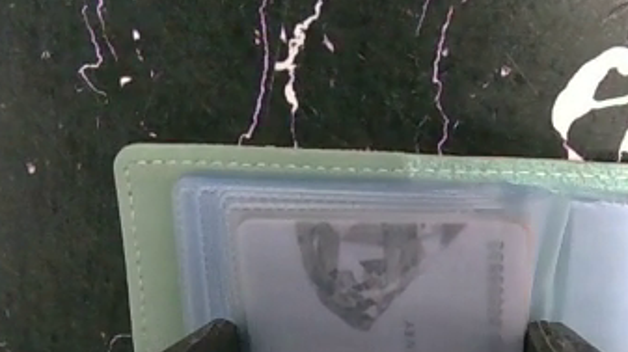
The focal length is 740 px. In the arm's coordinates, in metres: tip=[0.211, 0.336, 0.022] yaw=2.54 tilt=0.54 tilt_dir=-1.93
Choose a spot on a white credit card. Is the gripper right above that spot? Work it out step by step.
White credit card: at (384, 321)
Spot straight below the gripper: (380, 335)
Offset right in the image ≈ 0.002 m
Offset up in the image ≈ 0.008 m
Image right, in the arm's axes = (cos(yaw), sin(yaw)) = (cos(2.54), sin(2.54)) = (-0.824, 0.566)
Image up, in the arm's axes = (-sin(yaw), cos(yaw)) = (-0.566, -0.824)
Move = offset right × image right + offset up × image up = 0.002 × (-0.824, 0.566) + 0.008 × (-0.566, -0.824) = (-0.006, -0.005) m
Target = tip + move = (0.211, 0.336) + (-0.006, -0.005) = (0.205, 0.331) m
Distance to move = √((-0.006)² + (-0.005)²) = 0.008 m
Lined up (within 0.02 m)? 0.008 < 0.02, so yes
